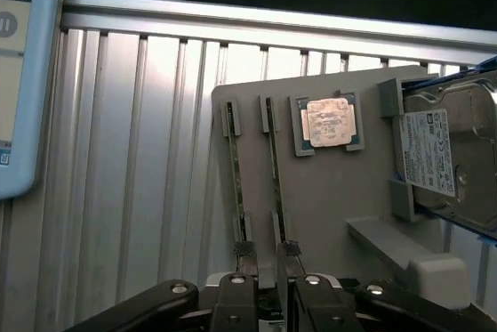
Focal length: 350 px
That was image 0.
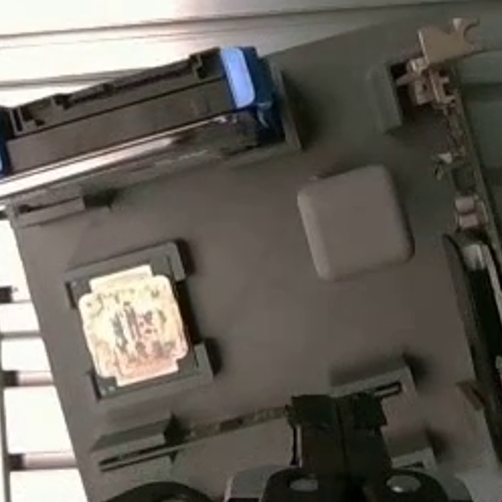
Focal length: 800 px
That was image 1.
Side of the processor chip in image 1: left.
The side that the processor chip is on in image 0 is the right.
